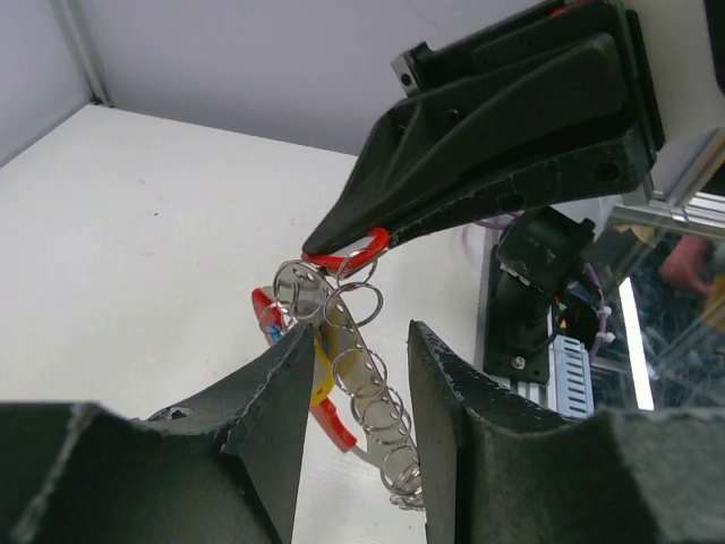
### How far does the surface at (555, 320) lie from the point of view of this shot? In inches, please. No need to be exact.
Roughly 21 inches.

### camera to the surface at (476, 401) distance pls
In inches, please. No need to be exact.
3 inches from the camera.

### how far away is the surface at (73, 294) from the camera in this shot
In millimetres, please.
Roughly 503 millimetres from the viewpoint.

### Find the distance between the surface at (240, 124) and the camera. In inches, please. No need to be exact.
Estimated at 32 inches.

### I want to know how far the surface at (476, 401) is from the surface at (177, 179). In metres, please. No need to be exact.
Roughly 0.66 metres.

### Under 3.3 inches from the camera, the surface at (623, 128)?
no

